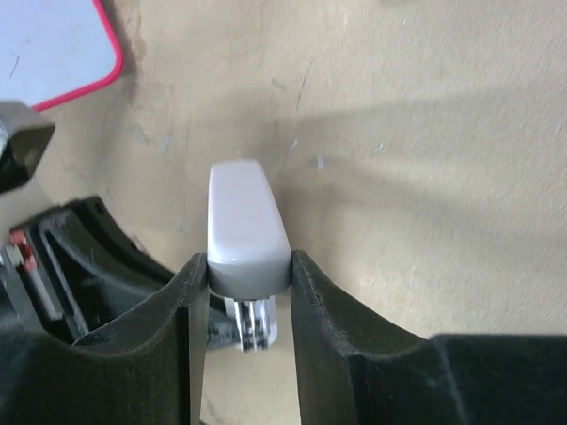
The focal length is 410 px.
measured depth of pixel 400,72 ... 20 cm
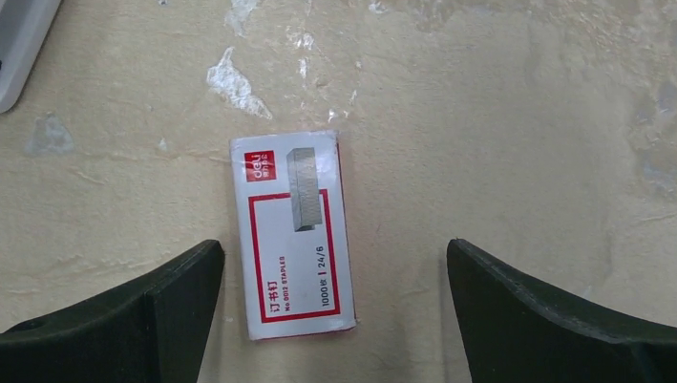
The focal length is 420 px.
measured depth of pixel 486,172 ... 16 cm
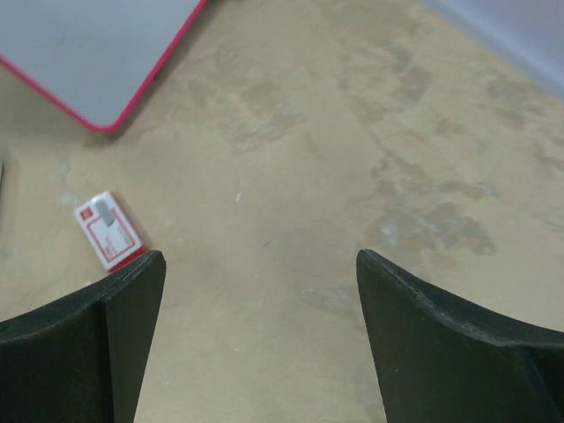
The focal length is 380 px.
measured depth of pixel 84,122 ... 35 cm
